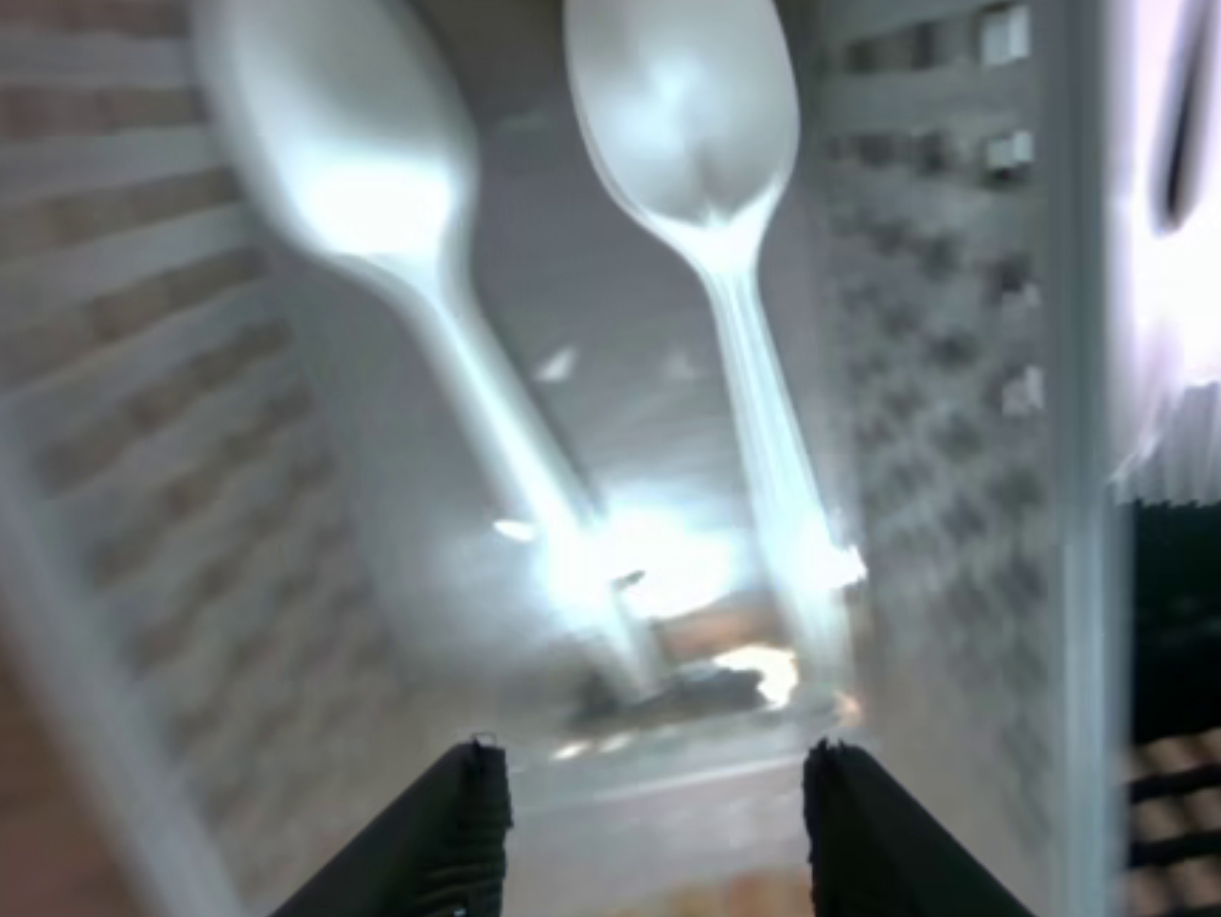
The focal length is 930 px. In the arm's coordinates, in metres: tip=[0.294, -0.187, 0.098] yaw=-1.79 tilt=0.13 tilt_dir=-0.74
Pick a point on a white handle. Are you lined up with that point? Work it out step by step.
White handle: pixel (782, 478)
Spot straight below the gripper: (610, 458)
Offset right in the picture ≈ 0.036 m
Offset up in the picture ≈ -0.004 m
Picture right, in the arm's axes = (cos(yaw), sin(yaw)) = (cos(-1.79), sin(-1.79)) = (-0.217, -0.976)
Picture up, in the arm's axes = (-sin(yaw), cos(yaw)) = (0.976, -0.217)
Move = offset right × picture right + offset up × picture up = 0.036 × (-0.217, -0.976) + (-0.004) × (0.976, -0.217) = (-0.012, -0.034) m
Goal = tip + move = (0.294, -0.187) + (-0.012, -0.034) = (0.282, -0.221) m
Length of the move = √((-0.012)² + (-0.034)²) = 0.036 m
Lined up (within 0.02 m)? 0.036 ≥ 0.02, so no
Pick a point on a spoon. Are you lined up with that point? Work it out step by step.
Spoon: pixel (333, 92)
Spot straight below the gripper: (610, 458)
Offset right in the picture ≈ -0.051 m
Offset up in the picture ≈ 0.071 m
Picture right, in the arm's axes = (cos(yaw), sin(yaw)) = (cos(-1.79), sin(-1.79)) = (-0.217, -0.976)
Picture up, in the arm's axes = (-sin(yaw), cos(yaw)) = (0.976, -0.217)
Move = offset right × picture right + offset up × picture up = -0.051 × (-0.217, -0.976) + 0.071 × (0.976, -0.217) = (0.080, 0.034) m
Goal = tip + move = (0.294, -0.187) + (0.080, 0.034) = (0.374, -0.153) m
Length of the move = √(0.080² + 0.034²) = 0.087 m
Lined up (within 0.02 m)? 0.087 ≥ 0.02, so no
